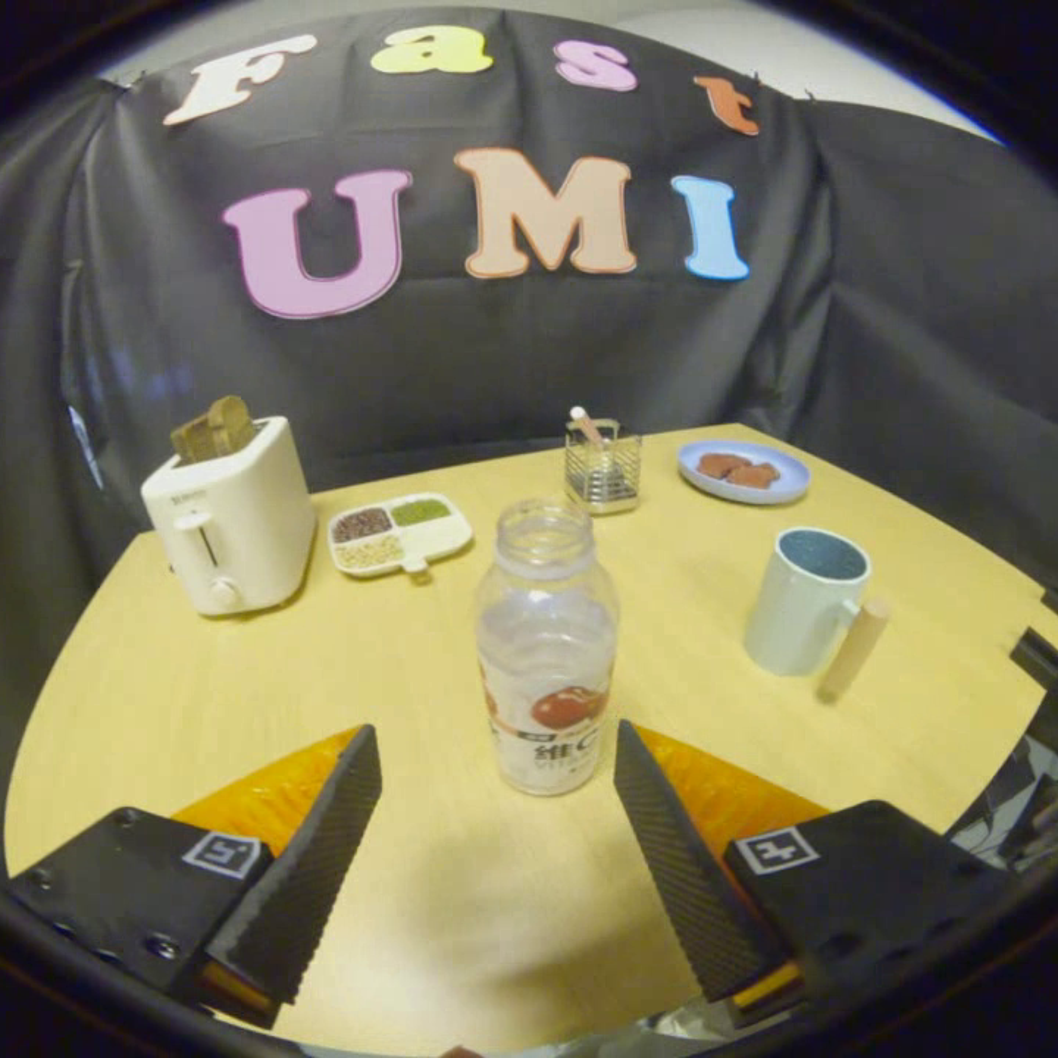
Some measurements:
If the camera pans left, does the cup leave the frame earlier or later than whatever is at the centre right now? Earlier
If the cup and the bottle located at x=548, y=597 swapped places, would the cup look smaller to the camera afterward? No
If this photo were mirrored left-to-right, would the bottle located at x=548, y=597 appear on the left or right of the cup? Right
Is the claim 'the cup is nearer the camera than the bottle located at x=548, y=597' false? Yes
